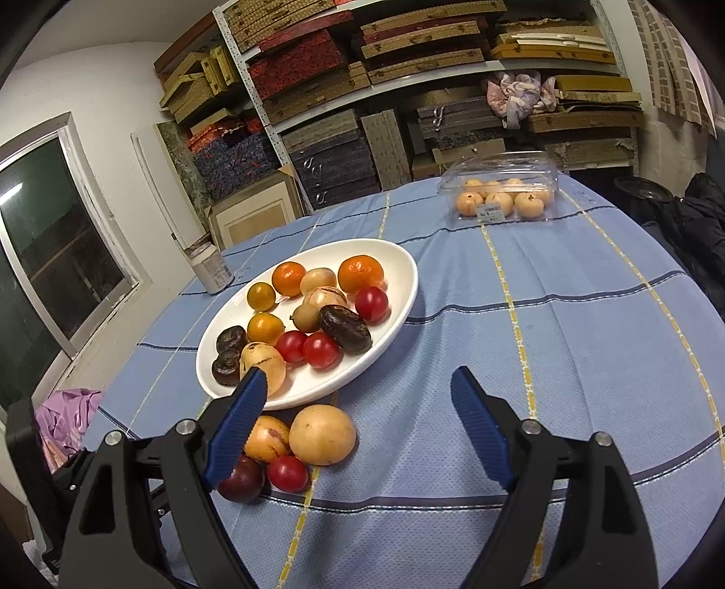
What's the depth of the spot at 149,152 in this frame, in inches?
42.8in
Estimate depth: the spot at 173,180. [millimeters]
1272mm
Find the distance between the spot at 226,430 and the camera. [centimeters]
7.3cm
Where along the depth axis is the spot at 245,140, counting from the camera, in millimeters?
1289mm
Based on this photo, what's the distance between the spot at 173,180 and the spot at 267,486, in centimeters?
172.4cm
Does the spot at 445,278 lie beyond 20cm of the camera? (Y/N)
Y
